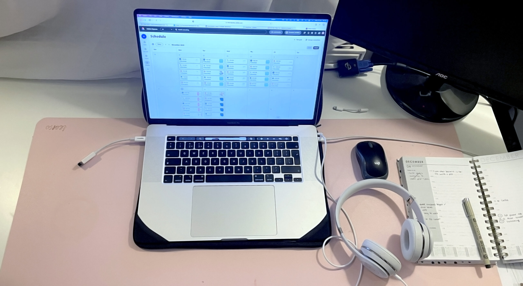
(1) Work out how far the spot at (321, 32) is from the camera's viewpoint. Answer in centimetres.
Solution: 70 centimetres
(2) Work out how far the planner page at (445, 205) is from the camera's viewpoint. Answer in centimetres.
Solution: 75 centimetres
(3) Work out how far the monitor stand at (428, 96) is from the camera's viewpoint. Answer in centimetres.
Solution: 90 centimetres
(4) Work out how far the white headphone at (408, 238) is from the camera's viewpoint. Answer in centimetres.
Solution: 68 centimetres
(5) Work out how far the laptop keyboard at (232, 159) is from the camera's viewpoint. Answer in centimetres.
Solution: 77 centimetres
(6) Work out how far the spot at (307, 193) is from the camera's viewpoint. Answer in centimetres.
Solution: 75 centimetres
